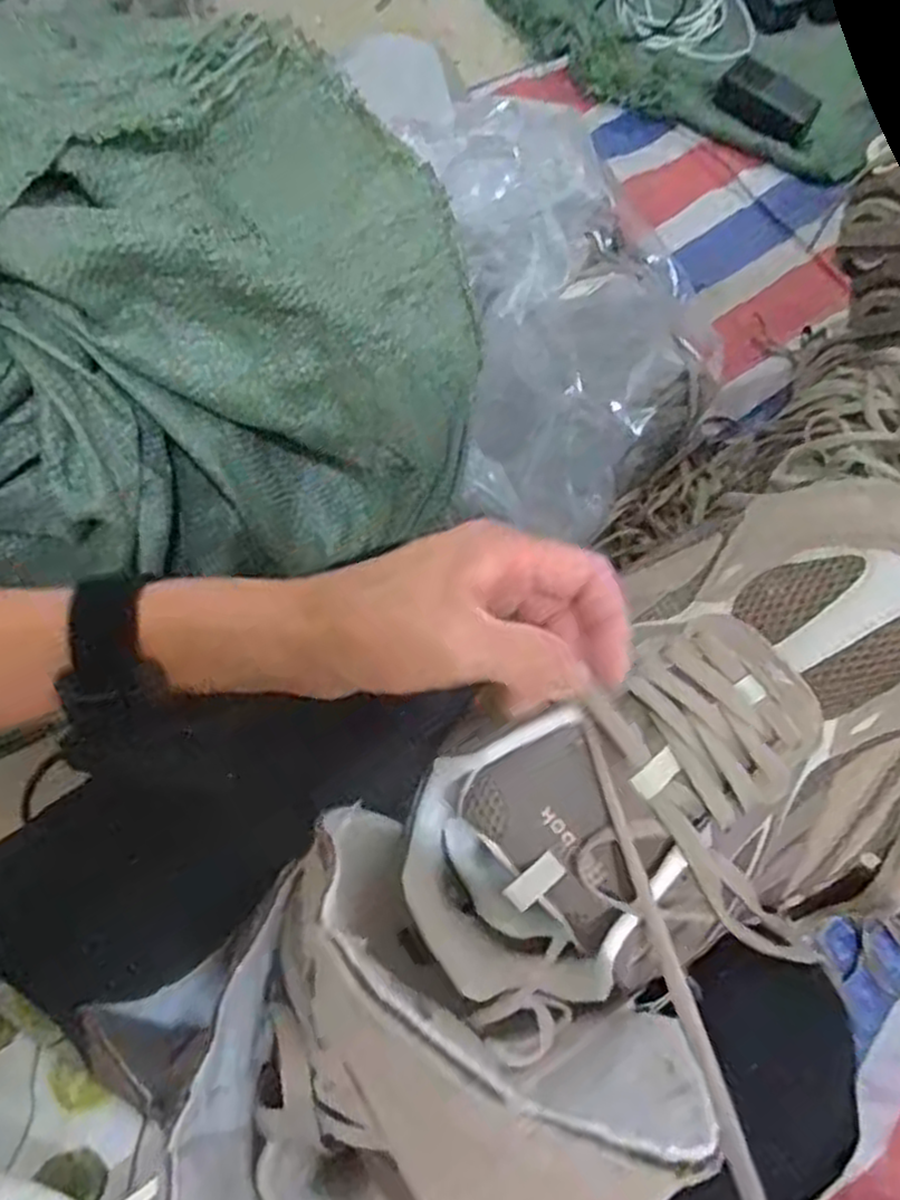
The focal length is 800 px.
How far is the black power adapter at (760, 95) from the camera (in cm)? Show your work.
Edges: (722, 75), (810, 129)
Physical span ≈ 13.4 cm
Apparent span = √((810 − 722)² + (129 − 75)²) = 103 px
Depth = focal length × physical span ÷ apparent span = 800 × 13.4 ÷ 103 = 104.1 cm
